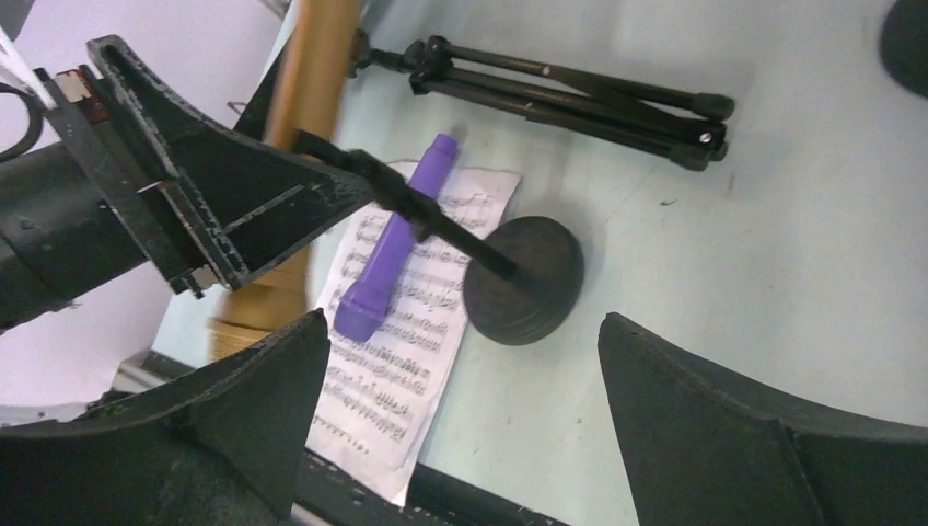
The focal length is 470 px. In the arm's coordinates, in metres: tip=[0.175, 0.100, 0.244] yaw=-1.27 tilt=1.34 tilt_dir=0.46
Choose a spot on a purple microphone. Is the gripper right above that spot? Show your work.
Purple microphone: at (366, 300)
Where the gripper would land: (647, 395)
Gap right in the image ~ -0.246 m
Gap up in the image ~ 0.102 m
Image right, in the arm's axes = (cos(yaw), sin(yaw)) = (cos(-1.27), sin(-1.27)) = (0.296, -0.955)
Image up, in the arm's axes = (-sin(yaw), cos(yaw)) = (0.955, 0.296)
Move = gap right * image right + gap up * image up = -0.246 * (0.296, -0.955) + 0.102 * (0.955, 0.296) = (0.025, 0.265) m
New position = tip + move = (0.175, 0.100) + (0.025, 0.265) = (0.200, 0.365) m
Length of the move = sqrt(0.025**2 + 0.265**2) = 0.266 m
Lined up (within 0.02 m)? 0.266 >= 0.02, so no
